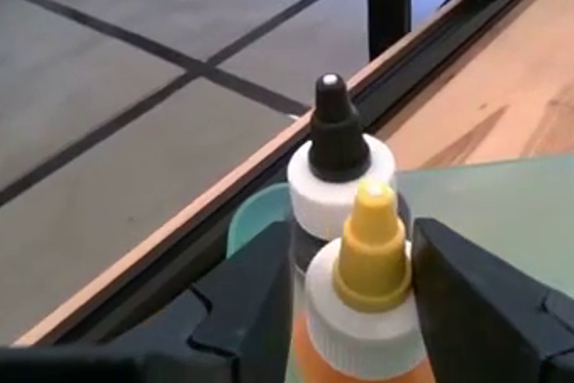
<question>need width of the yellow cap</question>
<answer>1.2 cm</answer>
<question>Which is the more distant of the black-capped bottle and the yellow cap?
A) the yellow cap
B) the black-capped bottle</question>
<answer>B) the black-capped bottle</answer>
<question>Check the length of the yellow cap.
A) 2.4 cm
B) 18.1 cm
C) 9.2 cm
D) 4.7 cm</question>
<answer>A) 2.4 cm</answer>
